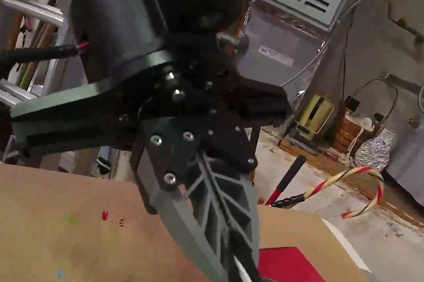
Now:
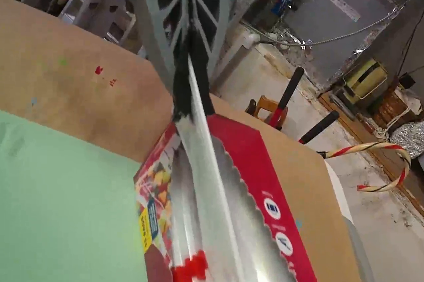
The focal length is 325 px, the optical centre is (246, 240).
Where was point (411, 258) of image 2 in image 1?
[413, 263]
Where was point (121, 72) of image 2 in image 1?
[124, 208]
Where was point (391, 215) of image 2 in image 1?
[381, 231]
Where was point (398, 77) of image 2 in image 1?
[343, 102]
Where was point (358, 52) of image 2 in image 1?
[302, 93]
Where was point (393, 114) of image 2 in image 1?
[350, 138]
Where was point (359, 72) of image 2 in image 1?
[308, 110]
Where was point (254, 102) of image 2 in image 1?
hidden
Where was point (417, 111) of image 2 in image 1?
[371, 128]
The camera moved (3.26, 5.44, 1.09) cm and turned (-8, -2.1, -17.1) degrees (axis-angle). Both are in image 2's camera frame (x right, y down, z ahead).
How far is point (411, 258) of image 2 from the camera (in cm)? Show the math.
Same point in image 1: (413, 263)
Lens distortion: too large to triangulate
Estimated depth ≈ 135.5 cm
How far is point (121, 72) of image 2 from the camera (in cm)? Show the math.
Same point in image 1: (124, 208)
Lens distortion: too large to triangulate
Estimated depth ≈ 29.2 cm
